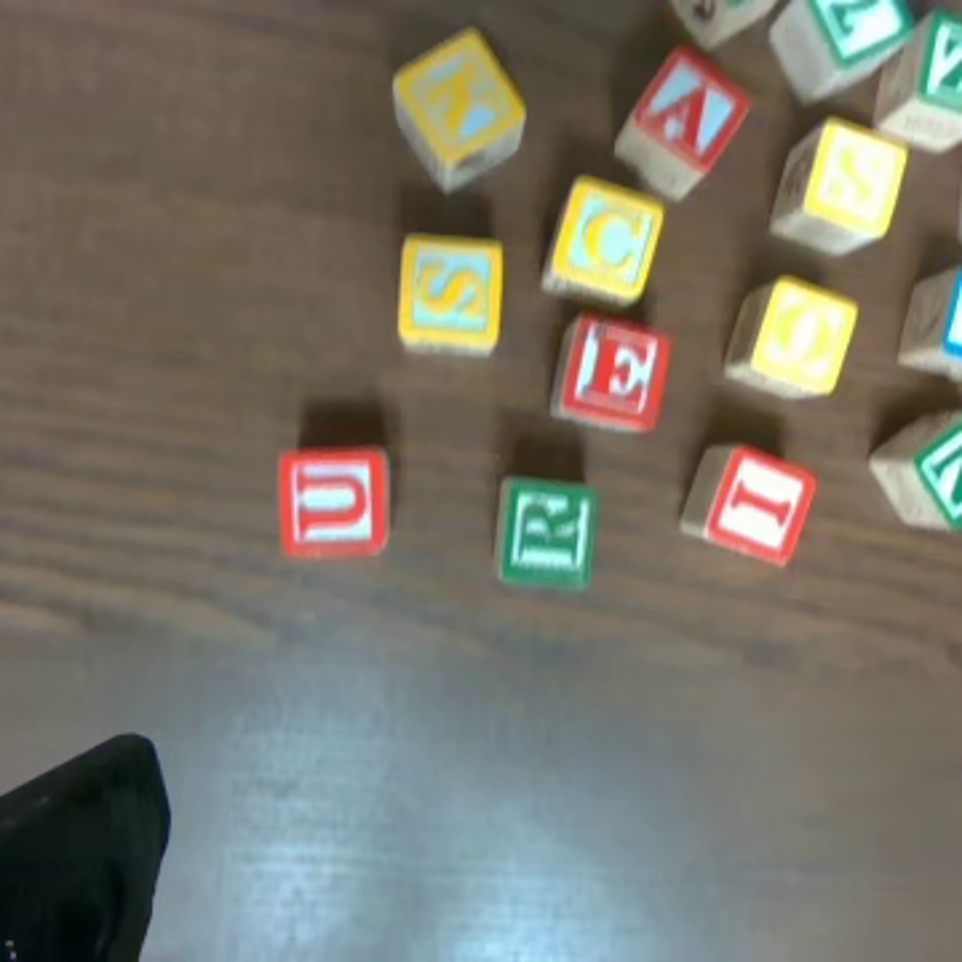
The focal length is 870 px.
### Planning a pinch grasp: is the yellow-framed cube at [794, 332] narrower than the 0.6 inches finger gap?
No

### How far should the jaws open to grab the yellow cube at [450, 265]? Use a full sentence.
The physical width of the yellow cube at [450, 265] comes out to 1.2 inches.

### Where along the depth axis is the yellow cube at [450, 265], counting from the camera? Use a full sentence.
The distance between the lens and the yellow cube at [450, 265] is 10.2 inches.

